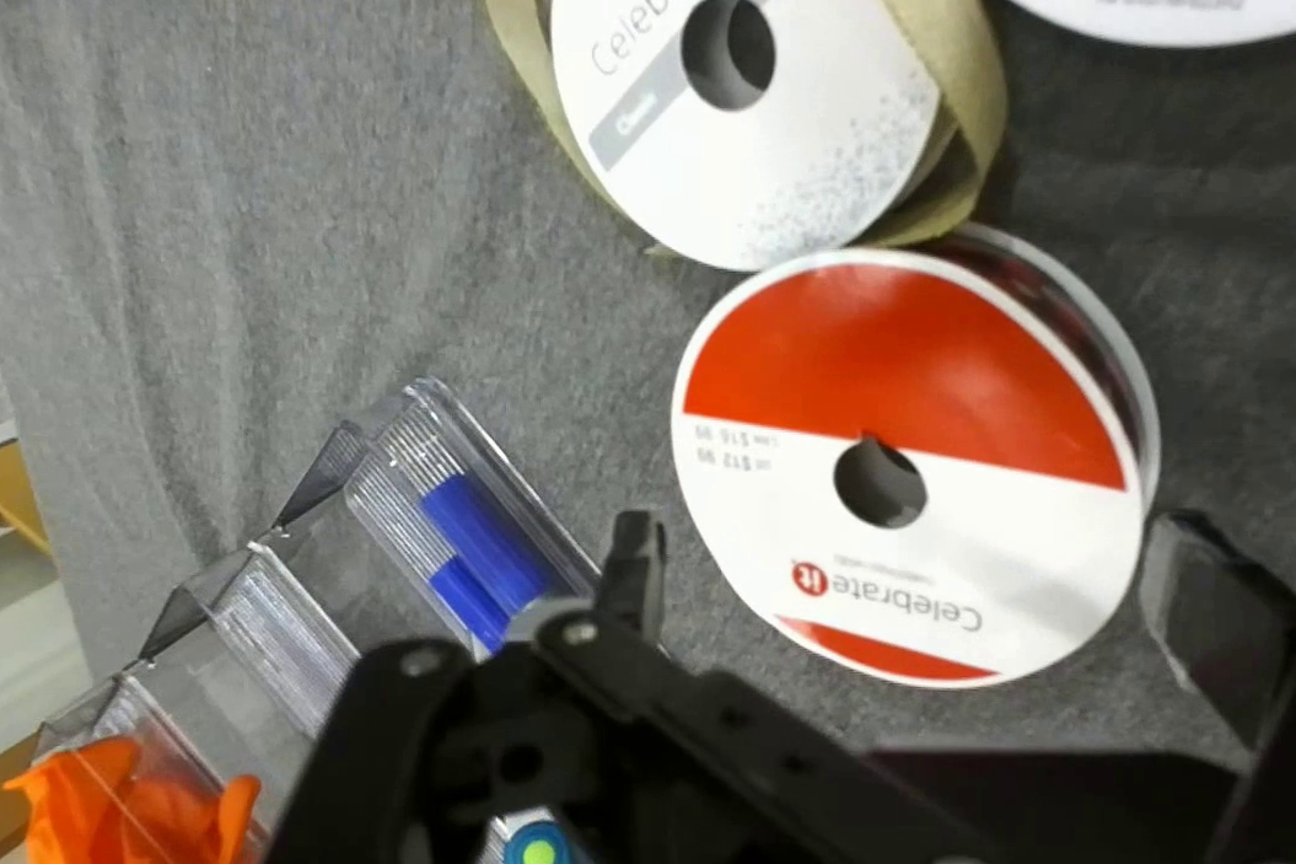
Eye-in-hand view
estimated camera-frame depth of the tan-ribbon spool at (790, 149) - 0.167 m
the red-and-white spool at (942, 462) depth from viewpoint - 0.174 m
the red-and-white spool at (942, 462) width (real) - 0.098 m
